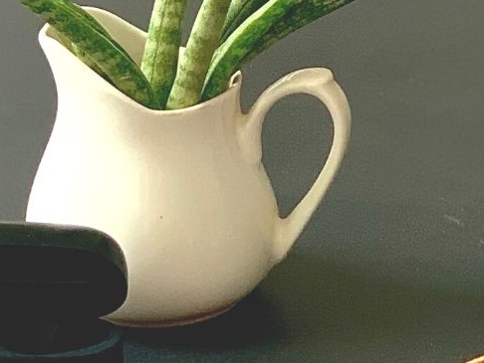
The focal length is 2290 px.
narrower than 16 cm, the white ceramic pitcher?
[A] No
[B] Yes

B

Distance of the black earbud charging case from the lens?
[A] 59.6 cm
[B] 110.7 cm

A

